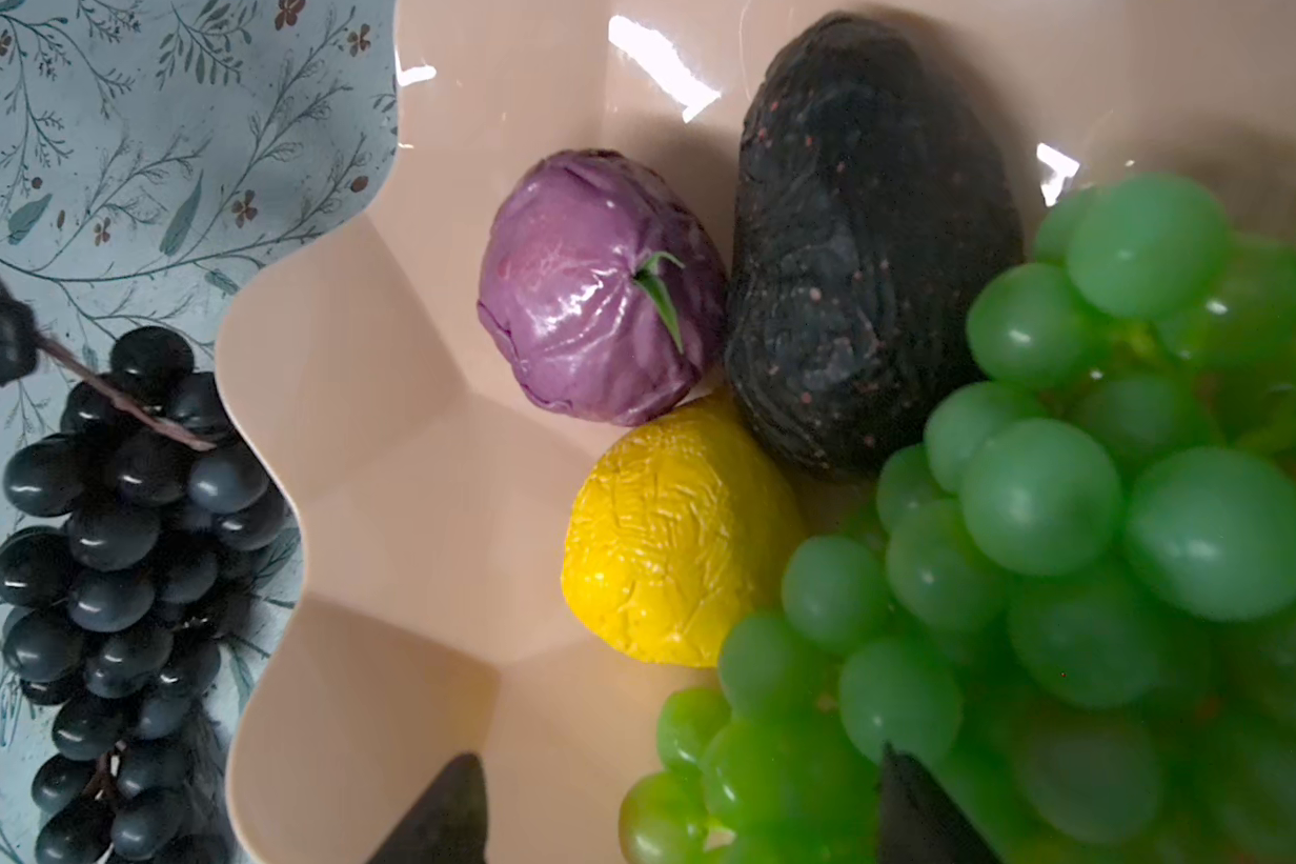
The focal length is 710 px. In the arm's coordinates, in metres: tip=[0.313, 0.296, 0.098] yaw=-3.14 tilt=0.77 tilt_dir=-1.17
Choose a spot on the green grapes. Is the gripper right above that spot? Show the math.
Green grapes: at (1218, 487)
Spot straight below the gripper: (738, 745)
Gap right in the picture ≈ 0.065 m
Gap up in the picture ≈ 0.035 m
Picture right, in the arm's axes = (cos(yaw), sin(yaw)) = (cos(-3.14), sin(-3.14)) = (-1.000, -0.002)
Picture up, in the arm's axes = (-sin(yaw), cos(yaw)) = (0.002, -1.000)
Move = gap right × picture right + gap up × picture up = 0.065 × (-1.000, -0.002) + 0.035 × (0.002, -1.000) = (-0.065, -0.035) m
Goal = tip + move = (0.313, 0.296) + (-0.065, -0.035) = (0.248, 0.261) m
Length of the move = √((-0.065)² + (-0.035)²) = 0.074 m
Lined up (within 0.02 m)? 0.074 ≥ 0.02, so no
